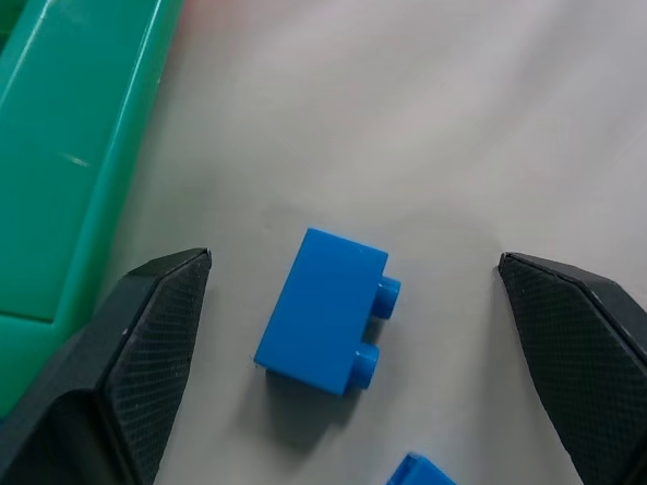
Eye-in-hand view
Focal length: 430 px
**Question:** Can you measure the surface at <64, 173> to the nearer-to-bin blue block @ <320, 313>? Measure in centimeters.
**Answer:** approximately 5.5 cm

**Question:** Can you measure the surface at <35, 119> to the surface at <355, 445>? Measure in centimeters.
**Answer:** approximately 8.9 cm

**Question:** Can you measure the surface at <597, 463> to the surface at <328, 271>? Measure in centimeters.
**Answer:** approximately 5.6 cm

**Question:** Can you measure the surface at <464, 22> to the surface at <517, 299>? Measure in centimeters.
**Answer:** approximately 9.2 cm

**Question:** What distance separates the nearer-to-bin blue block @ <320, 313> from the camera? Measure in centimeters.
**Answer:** approximately 8.7 cm

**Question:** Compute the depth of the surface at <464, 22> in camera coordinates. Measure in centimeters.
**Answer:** approximately 13.5 cm

